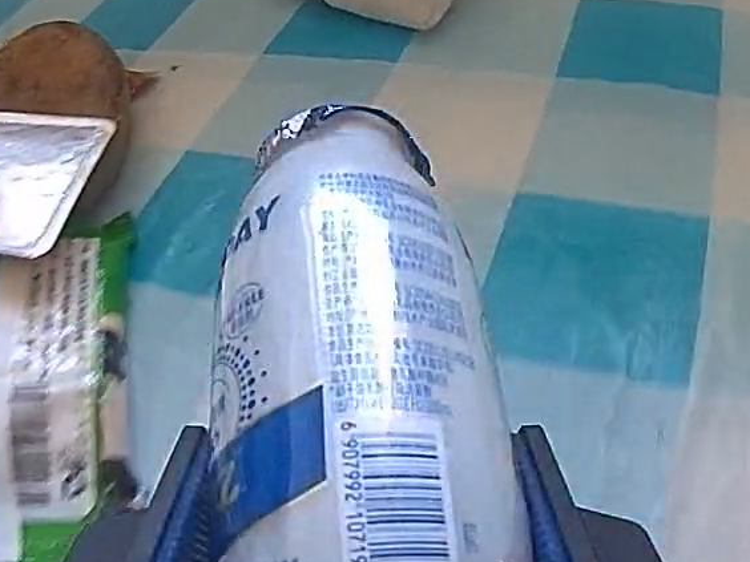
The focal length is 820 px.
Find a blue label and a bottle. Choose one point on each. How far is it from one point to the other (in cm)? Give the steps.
Blue label: at (267, 465), depth ≈ 9.5 cm
Bottle: at (370, 530), depth ≈ 8.3 cm
Difference across the image ≈ 1.3 cm
Depth difference = 9.5 − 8.3 = 1.2 cm
Total distance = √(difference across the image² + depth difference²) = √(1.3² + 1.2²) = 1.8 cm
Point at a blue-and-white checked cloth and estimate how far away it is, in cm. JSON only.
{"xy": [748, 201], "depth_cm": 20.7}
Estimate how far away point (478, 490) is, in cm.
9.0
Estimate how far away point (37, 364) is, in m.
0.189
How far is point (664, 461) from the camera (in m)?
0.162
